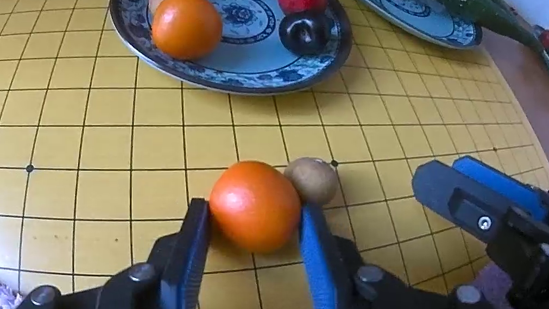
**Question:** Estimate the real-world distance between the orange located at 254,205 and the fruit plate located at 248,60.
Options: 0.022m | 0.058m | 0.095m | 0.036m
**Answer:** 0.095m

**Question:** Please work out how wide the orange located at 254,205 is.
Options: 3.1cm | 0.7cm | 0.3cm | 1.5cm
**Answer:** 3.1cm

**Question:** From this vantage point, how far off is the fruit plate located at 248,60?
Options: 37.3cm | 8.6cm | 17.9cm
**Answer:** 17.9cm

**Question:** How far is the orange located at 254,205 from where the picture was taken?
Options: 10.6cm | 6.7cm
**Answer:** 10.6cm

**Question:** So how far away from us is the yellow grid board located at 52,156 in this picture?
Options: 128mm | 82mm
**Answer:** 128mm

